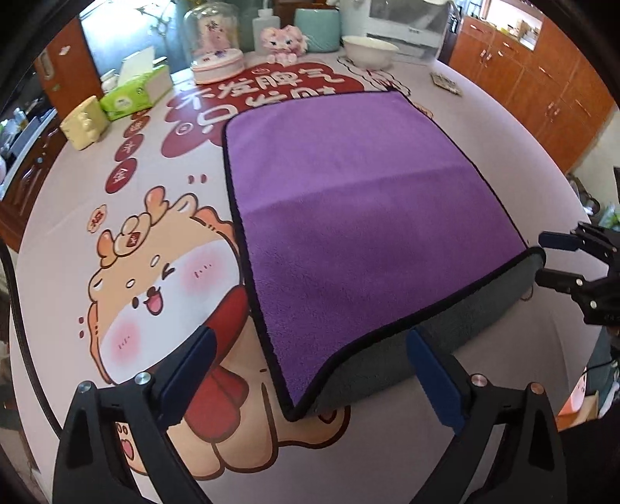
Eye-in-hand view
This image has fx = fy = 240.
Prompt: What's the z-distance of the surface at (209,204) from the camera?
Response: 20.3 cm.

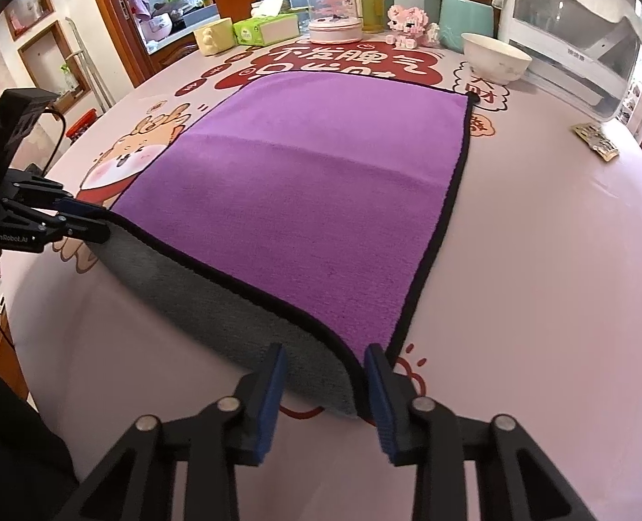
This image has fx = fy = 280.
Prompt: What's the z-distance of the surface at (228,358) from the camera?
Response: 14.5 cm.

